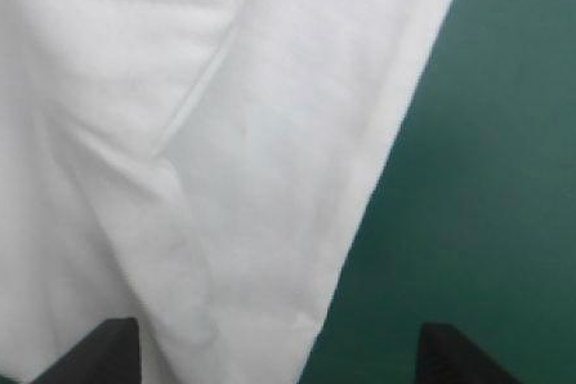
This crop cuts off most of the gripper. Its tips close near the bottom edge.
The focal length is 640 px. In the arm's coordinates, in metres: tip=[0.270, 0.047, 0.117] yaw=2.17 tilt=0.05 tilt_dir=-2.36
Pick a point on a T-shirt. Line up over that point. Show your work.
T-shirt: pixel (235, 360)
Going straight down, the gripper lands at: (277, 288)
Error right in the picture ≈ -0.010 m
Error up in the picture ≈ -0.017 m
Picture right, in the arm's axes = (cos(yaw), sin(yaw)) = (cos(2.17), sin(2.17)) = (-0.564, 0.826)
Picture up, in the arm's axes = (-sin(yaw), cos(yaw)) = (-0.826, -0.564)
Move = error right × picture right + error up × picture up = -0.010 × (-0.564, 0.826) + (-0.017) × (-0.826, -0.564) = (0.020, 0.001) m
New position = tip + move = (0.270, 0.047) + (0.020, 0.001) = (0.290, 0.048) m
Distance to move = √(0.020² + 0.001²) = 0.02002 m
Lined up already (within 0.02 m)? 0.02002 ≥ 0.02, so no
